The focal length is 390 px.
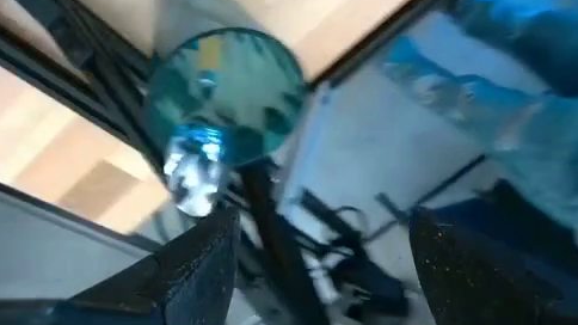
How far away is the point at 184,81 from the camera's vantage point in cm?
22.4

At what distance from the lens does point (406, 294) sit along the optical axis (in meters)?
0.528

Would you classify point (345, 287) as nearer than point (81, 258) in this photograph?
Yes

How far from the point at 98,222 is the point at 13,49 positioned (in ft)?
0.721

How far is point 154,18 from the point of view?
32.5 cm

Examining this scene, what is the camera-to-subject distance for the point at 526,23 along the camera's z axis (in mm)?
931

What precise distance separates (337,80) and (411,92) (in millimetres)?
756

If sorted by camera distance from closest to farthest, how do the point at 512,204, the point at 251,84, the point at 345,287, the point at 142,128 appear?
1. the point at 251,84
2. the point at 142,128
3. the point at 345,287
4. the point at 512,204

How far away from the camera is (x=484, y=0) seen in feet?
3.717

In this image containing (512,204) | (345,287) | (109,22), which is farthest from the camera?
(512,204)

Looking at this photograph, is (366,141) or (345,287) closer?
(345,287)

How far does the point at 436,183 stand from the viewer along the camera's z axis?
2.118m

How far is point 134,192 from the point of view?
43.2cm

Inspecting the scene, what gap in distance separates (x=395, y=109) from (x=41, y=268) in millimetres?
1645

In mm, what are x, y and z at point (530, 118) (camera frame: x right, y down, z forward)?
(445, -80, 707)

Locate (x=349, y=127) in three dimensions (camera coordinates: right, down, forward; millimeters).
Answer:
(255, -150, 1643)

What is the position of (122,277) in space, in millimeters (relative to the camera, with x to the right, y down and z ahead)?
(-28, 20, 66)

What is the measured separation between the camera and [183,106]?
0.748 ft

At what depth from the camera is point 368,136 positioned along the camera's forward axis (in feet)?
5.609

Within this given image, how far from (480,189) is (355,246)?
194.9 cm

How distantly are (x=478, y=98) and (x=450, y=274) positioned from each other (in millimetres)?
867

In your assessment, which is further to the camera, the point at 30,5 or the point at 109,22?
the point at 109,22

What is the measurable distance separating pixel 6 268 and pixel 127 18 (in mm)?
1691
